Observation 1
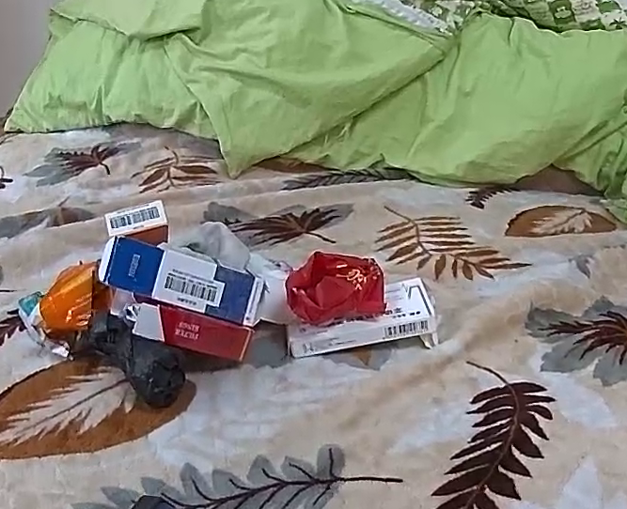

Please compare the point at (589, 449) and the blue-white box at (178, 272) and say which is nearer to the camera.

the point at (589, 449)

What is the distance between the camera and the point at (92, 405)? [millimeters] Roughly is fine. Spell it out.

three hundred fifty-seven millimetres

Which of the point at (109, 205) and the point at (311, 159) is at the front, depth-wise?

the point at (109, 205)

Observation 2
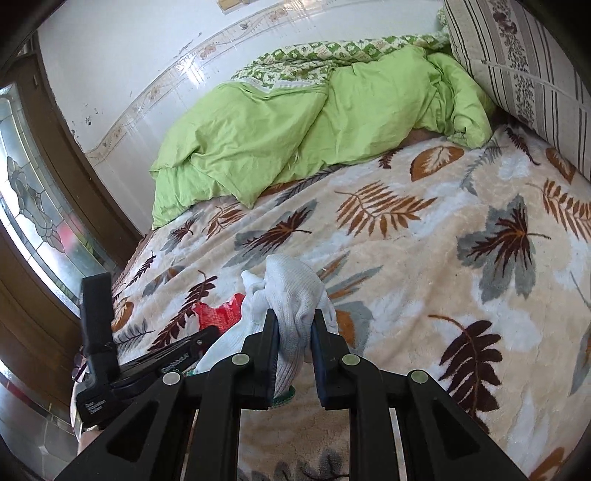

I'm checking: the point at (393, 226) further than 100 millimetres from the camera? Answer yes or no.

yes

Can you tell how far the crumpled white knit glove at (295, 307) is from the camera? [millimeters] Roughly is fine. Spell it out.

one hundred eleven millimetres

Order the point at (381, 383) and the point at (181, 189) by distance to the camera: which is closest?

the point at (381, 383)

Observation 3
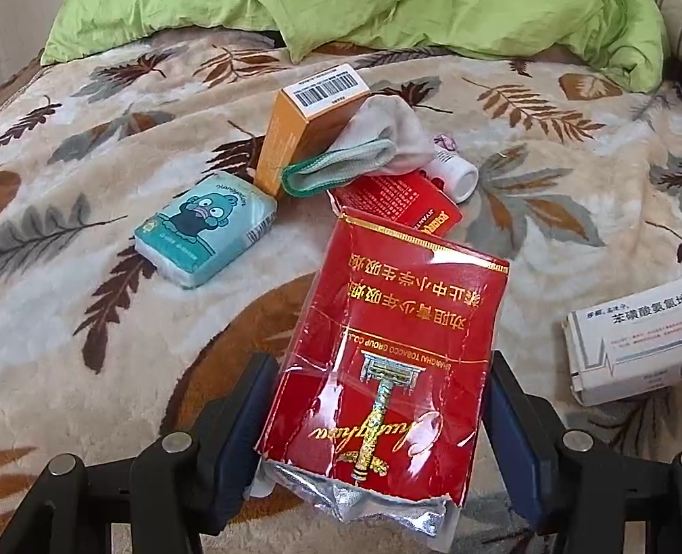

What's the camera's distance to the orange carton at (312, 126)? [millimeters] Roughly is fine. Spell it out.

one hundred ninety-one millimetres

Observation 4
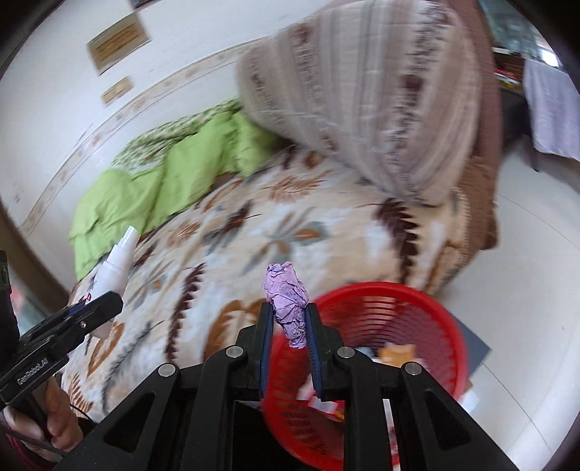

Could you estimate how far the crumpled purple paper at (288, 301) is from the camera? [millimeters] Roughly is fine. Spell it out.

one hundred fifteen millimetres

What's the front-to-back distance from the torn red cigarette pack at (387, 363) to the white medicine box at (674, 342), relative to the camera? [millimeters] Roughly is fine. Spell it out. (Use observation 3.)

twenty-three millimetres

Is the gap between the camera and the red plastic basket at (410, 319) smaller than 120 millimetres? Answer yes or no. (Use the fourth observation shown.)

no

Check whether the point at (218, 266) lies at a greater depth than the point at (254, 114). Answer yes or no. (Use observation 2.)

no

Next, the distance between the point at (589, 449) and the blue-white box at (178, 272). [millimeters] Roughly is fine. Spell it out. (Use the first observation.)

two hundred ninety-eight millimetres

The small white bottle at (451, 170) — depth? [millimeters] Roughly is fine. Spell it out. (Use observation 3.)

two hundred sixty-two millimetres

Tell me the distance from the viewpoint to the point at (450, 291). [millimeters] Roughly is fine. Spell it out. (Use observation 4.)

five hundred seventy-four millimetres

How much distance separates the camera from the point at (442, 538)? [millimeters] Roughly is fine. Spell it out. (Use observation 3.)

eighty-six millimetres

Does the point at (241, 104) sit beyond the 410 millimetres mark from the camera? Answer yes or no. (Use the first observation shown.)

yes

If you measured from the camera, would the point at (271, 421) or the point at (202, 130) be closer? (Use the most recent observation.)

the point at (271, 421)

